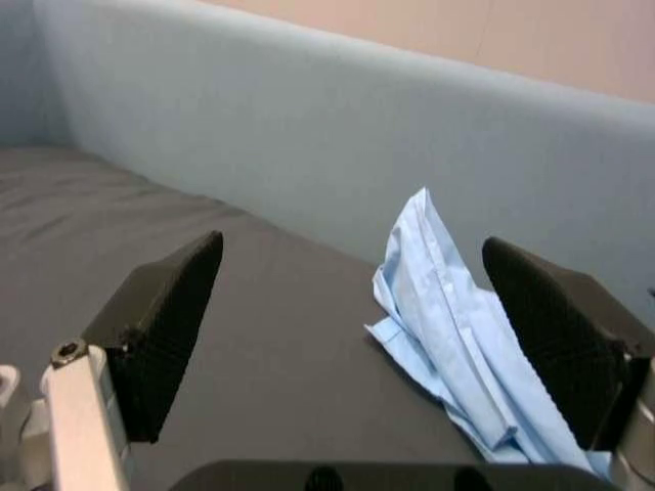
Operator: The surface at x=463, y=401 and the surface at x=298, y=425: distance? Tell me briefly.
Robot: 8.8 inches or so.
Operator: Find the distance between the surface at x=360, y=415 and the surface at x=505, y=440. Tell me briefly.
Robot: About 7.3 inches.
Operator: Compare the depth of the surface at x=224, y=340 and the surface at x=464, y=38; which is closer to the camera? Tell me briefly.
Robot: The nearer one is the surface at x=224, y=340.
